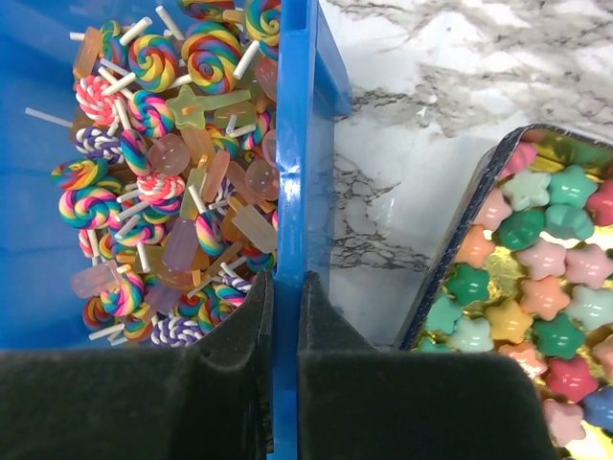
Input: Is the spot at pixel (467,118) more than 120 millimetres from where the picture was taken?
Output: yes
Input: Estimate how far the spot at pixel (467,118) lies from the spot at pixel (238,55) in the physical scene. Give it in mm.
Output: 134
Input: Which has the larger depth value, the spot at pixel (238,55) or the spot at pixel (487,33)?
Output: spot at pixel (487,33)
Input: The spot at pixel (183,294) — depth in mm?
Output: 202
Input: Find the distance between the spot at pixel (545,218) and the camera. Give it in mm.
Output: 192
Input: How far is the spot at pixel (461,235) from me, looking through this camera in mm?
Output: 174
Input: Checking: how far is the spot at pixel (57,122) from my camera right now in mm?
Output: 185
